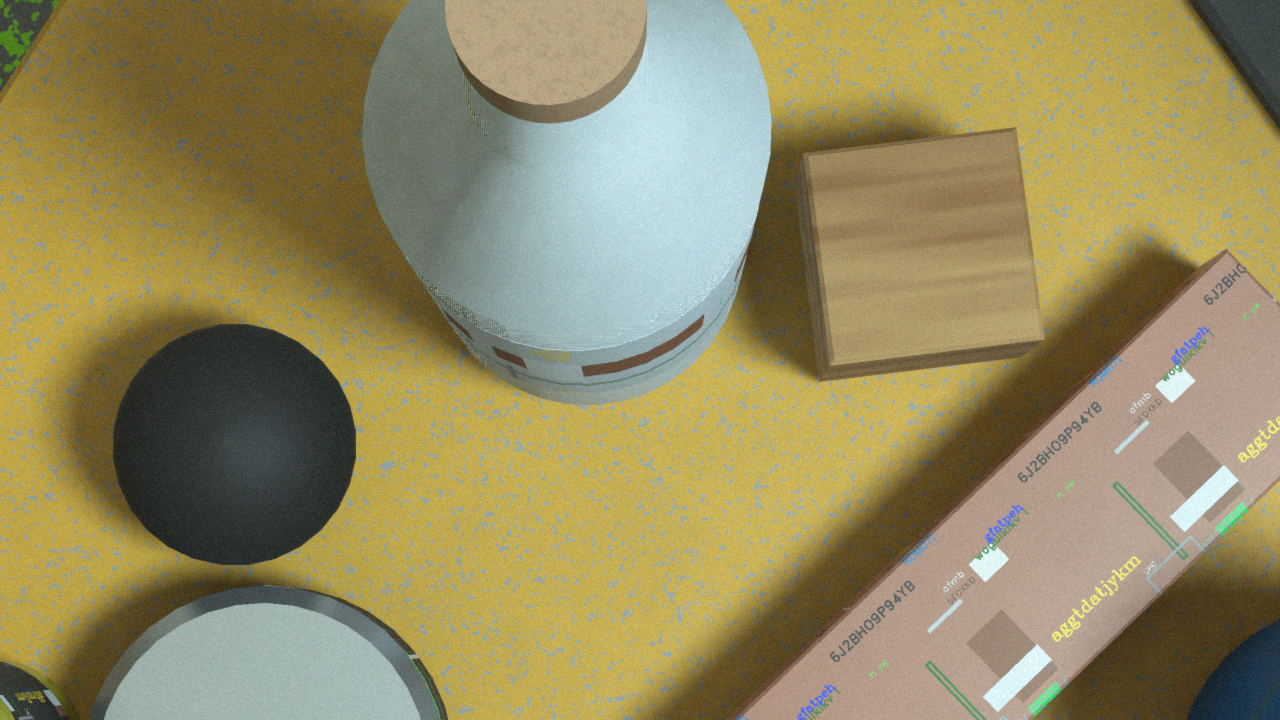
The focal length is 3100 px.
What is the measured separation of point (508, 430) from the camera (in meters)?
0.76

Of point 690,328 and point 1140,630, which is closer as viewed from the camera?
point 690,328

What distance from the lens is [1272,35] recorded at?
0.75 meters

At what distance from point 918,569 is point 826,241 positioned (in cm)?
7.9

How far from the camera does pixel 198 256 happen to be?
760 millimetres

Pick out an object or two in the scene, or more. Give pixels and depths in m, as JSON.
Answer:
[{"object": "ball", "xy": [234, 444], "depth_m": 0.699}, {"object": "bottle", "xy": [572, 180], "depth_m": 0.524}]

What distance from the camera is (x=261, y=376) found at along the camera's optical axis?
70.6 centimetres

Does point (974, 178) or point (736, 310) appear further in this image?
point (736, 310)

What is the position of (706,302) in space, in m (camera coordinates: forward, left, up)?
(0.622, -0.013, 0.012)

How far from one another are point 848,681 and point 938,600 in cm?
2.8

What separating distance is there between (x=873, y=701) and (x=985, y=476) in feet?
0.20

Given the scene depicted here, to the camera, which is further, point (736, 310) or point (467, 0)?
point (736, 310)

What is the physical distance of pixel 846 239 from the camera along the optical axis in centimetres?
71.0

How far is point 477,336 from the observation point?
25.23 inches

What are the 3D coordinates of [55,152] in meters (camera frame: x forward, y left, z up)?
(0.762, 0.144, 0.051)

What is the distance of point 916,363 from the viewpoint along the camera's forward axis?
734 mm

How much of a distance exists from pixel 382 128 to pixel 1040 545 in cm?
22.4

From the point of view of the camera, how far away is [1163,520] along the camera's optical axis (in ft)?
2.35
